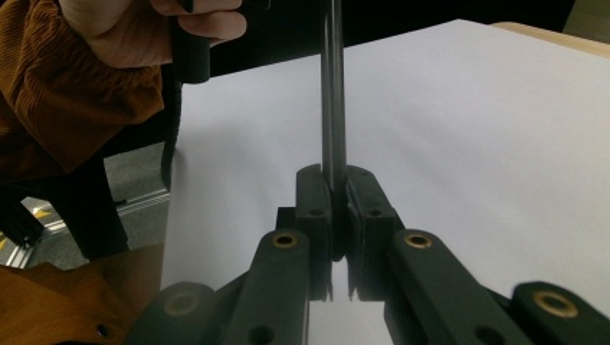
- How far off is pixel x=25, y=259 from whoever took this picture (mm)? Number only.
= 1173
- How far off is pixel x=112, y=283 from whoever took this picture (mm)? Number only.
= 323
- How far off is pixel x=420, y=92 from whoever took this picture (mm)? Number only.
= 361
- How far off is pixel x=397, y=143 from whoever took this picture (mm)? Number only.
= 292
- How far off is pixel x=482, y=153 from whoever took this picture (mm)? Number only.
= 264
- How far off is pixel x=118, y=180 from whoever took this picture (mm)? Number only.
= 1523
